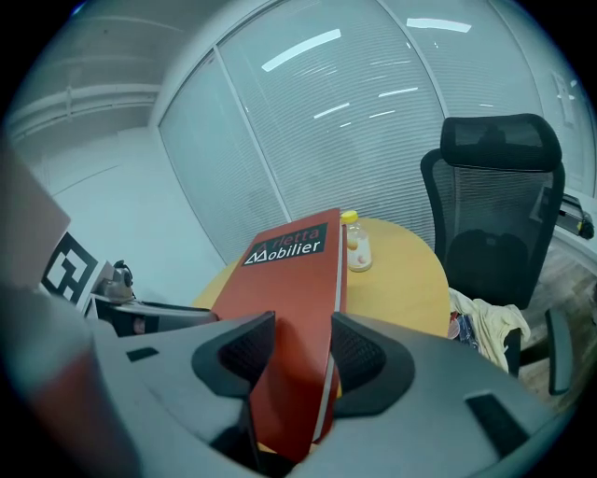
(1) Depth to the spot at pixel (389, 281), please.
Solution: The picture puts the spot at pixel (389, 281) at a depth of 0.302 meters.
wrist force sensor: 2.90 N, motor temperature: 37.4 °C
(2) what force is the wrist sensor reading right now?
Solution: the wrist force sensor reads 2.90 N.
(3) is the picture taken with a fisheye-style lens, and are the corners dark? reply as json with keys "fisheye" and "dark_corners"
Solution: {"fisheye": true, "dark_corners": true}
(4) How far into the scene is the red book near (285, 317), counting from the camera?
Solution: The picture puts the red book near (285, 317) at a depth of 0.116 meters.
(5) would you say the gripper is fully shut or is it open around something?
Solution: open, around something
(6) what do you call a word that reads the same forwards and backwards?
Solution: a palindrome
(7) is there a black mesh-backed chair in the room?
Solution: yes, there is
